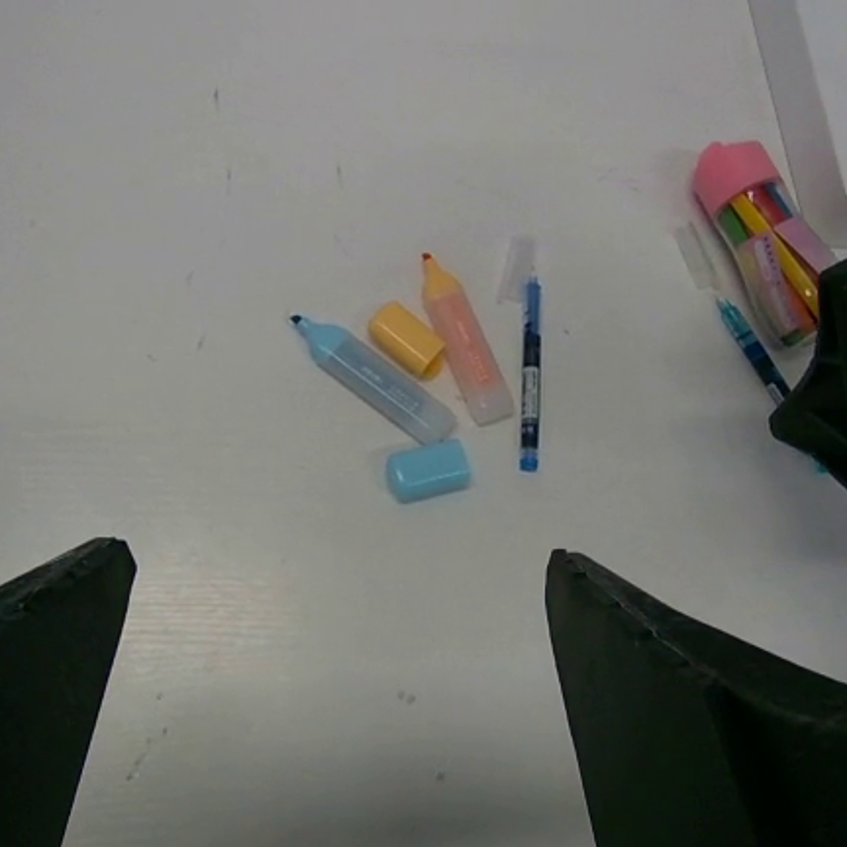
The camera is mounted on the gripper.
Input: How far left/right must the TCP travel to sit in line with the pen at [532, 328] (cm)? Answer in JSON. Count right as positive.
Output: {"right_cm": 9.8}
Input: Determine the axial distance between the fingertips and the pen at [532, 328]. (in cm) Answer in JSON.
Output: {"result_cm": 25.8}
